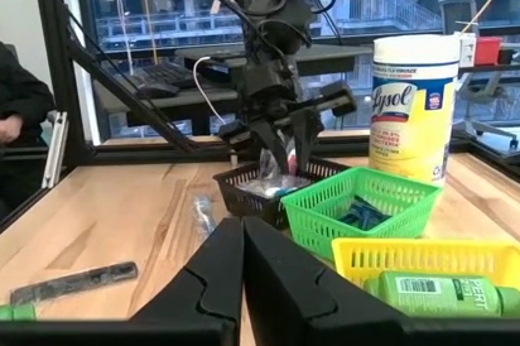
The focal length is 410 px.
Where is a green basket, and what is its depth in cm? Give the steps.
Location: (383, 190)
Endpoints: (291, 227), (440, 188)
Apparent size = √((440 − 291)² + (227 − 188)²) = 154 px
True size ≈ 17.5 cm
Distance from the camera = focal length × true size / apparent size = 410 × 17.5 / 154 = 46.6 cm
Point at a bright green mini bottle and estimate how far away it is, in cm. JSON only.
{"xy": [428, 294], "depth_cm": 30.9}
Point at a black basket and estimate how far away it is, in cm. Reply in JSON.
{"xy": [245, 203], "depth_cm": 50.7}
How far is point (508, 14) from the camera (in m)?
3.345
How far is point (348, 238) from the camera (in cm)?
37.1
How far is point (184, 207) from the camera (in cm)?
59.5
